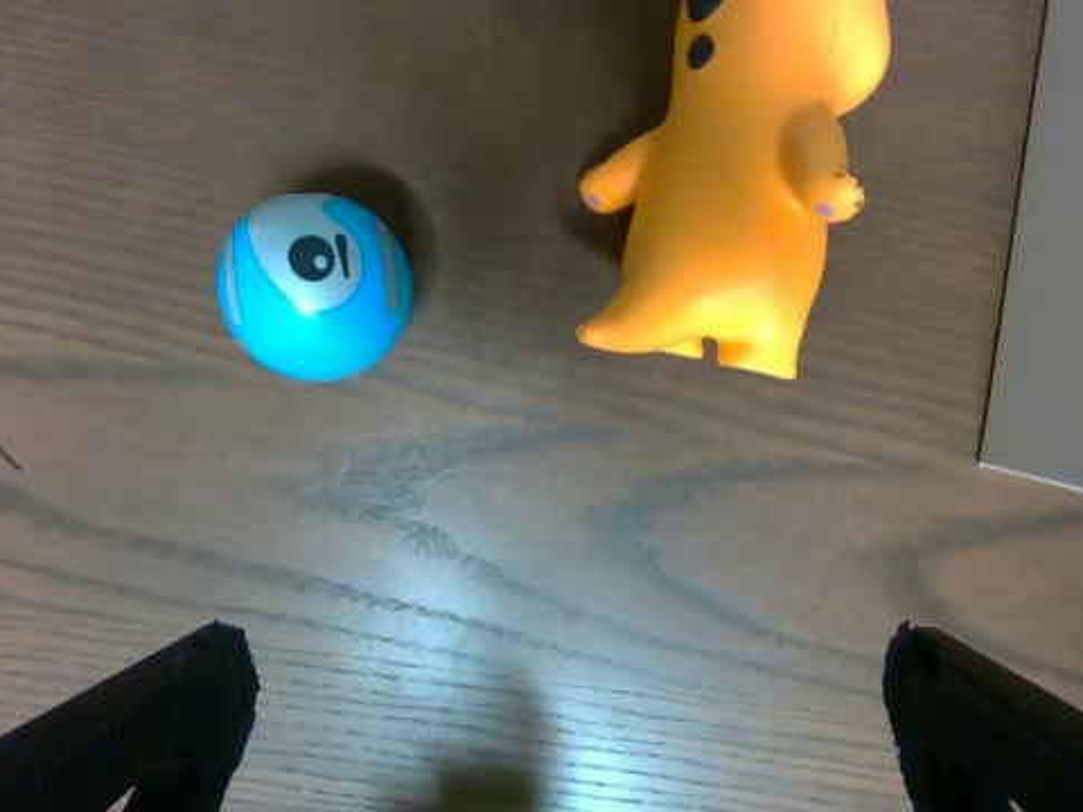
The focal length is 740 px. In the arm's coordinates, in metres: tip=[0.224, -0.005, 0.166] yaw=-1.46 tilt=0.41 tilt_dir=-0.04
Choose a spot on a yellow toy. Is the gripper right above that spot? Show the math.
Yellow toy: at (734, 179)
Going straight down, the gripper lands at: (528, 472)
Offset right in the picture ≈ 0.057 m
Offset up in the picture ≈ 0.093 m
Picture right, in the arm's axes = (cos(yaw), sin(yaw)) = (cos(-1.46), sin(-1.46)) = (0.111, -0.994)
Picture up, in the arm's axes = (-sin(yaw), cos(yaw)) = (0.994, 0.111)
Move = offset right × picture right + offset up × picture up = 0.057 × (0.111, -0.994) + 0.093 × (0.994, 0.111) = (0.099, -0.046) m
Goal = tip + move = (0.224, -0.005) + (0.099, -0.046) = (0.323, -0.051) m
Length of the move = √(0.099² + (-0.046)²) = 0.109 m
Lined up (within 0.02 m)? 0.109 ≥ 0.02, so no
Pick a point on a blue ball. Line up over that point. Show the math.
Blue ball: at (314, 271)
Going straight down, the gripper lands at: (528, 472)
Offset right in the picture ≈ -0.062 m
Offset up in the picture ≈ 0.065 m
Picture right, in the arm's axes = (cos(yaw), sin(yaw)) = (cos(-1.46), sin(-1.46)) = (0.111, -0.994)
Picture up, in the arm's axes = (-sin(yaw), cos(yaw)) = (0.994, 0.111)
Move = offset right × picture right + offset up × picture up = -0.062 × (0.111, -0.994) + 0.065 × (0.994, 0.111) = (0.058, 0.069) m
Goal = tip + move = (0.224, -0.005) + (0.058, 0.069) = (0.282, 0.064) m
Length of the move = √(0.058² + 0.069²) = 0.090 m
Already lined up (within 0.02 m)? 0.090 ≥ 0.02, so no
